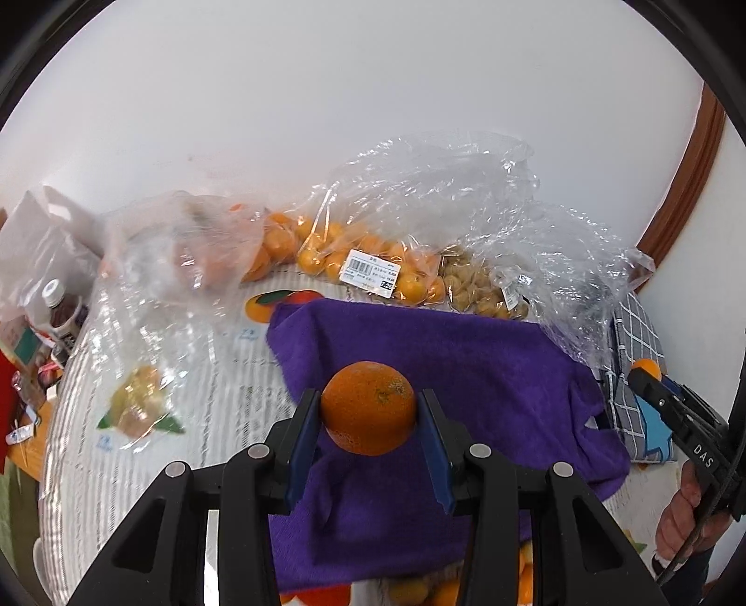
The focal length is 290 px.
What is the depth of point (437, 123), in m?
0.28
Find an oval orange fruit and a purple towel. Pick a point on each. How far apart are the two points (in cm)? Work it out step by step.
Oval orange fruit: at (369, 407), depth ≈ 10.5 cm
Purple towel: at (369, 516), depth ≈ 16.8 cm
Gap in the image plane ≈ 10.4 cm
Depth gap = 16.8 - 10.5 = 6.3 cm
Total distance = sqrt(gap in the image plane^2 + depth gap^2) = sqrt(10.4^2 + 6.3^2) = 12.2 cm
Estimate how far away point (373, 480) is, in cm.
18.6
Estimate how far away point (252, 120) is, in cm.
25.1
